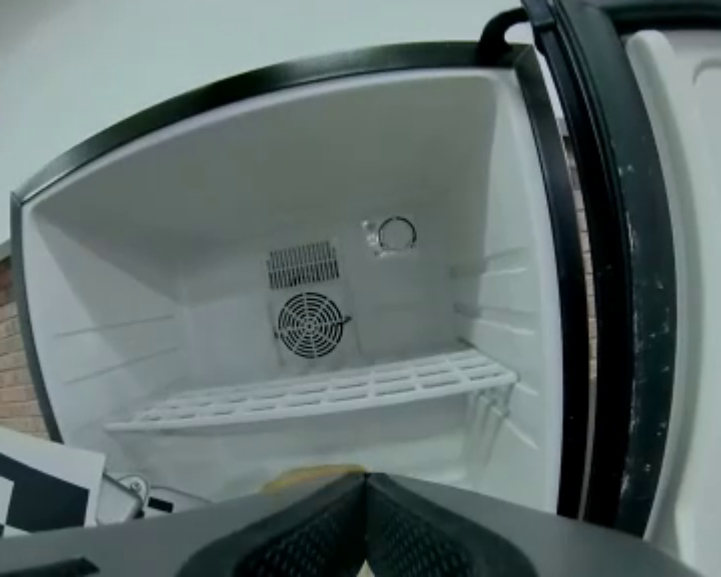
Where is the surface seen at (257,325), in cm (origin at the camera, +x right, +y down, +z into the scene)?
(-13.4, 4.7, 38.0)

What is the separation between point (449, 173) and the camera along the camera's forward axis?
265 millimetres

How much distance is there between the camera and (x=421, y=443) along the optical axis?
37.0cm

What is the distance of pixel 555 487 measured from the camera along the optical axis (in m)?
0.156

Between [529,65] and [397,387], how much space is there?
23.9 cm

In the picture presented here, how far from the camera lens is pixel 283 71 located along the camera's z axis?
16.4cm

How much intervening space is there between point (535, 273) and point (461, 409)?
253 millimetres

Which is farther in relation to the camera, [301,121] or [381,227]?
[381,227]

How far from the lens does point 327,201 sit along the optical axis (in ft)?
1.091

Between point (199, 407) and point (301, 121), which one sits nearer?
point (301, 121)

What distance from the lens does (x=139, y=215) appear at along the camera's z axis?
0.252 m

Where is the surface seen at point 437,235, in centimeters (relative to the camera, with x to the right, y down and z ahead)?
(9.4, -6.6, 36.4)

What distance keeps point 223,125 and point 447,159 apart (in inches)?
6.81

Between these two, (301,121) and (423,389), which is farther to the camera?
(423,389)

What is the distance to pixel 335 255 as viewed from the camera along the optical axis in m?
0.376

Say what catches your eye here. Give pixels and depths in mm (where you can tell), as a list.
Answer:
- white wire shelf (321,391)
- fan grille (309,327): 373 mm

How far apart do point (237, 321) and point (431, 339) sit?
25.2cm

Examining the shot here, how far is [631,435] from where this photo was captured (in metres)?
0.100
